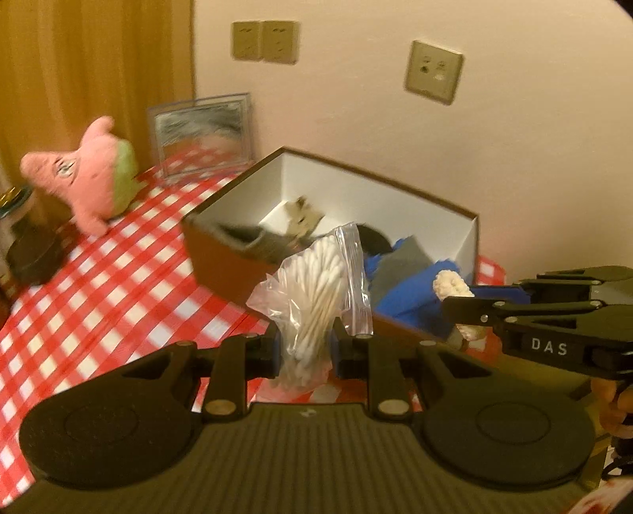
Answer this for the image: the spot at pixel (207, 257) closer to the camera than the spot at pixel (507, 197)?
Yes
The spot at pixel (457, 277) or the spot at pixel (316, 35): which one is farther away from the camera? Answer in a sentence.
It's the spot at pixel (316, 35).
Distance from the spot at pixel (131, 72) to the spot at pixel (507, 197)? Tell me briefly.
Roughly 77.4cm in a straight line.
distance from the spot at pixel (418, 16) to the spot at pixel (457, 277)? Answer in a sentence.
The distance is about 40.5cm.
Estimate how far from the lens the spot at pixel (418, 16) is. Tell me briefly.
32.0cm from the camera.
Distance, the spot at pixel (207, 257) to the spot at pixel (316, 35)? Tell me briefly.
About 42.5cm apart.
